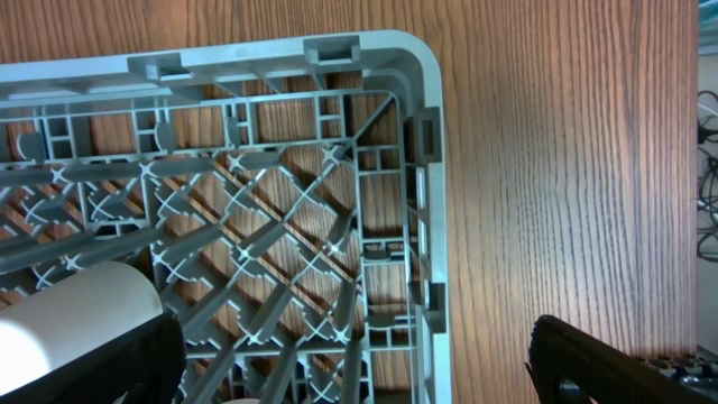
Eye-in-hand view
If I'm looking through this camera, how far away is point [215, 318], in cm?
31.3 centimetres

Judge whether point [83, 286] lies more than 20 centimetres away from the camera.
Yes

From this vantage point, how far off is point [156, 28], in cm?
28.8 centimetres

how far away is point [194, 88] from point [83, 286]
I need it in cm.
15.4 centimetres

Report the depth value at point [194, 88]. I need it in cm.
26.1 centimetres

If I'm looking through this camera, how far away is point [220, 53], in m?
0.194 metres

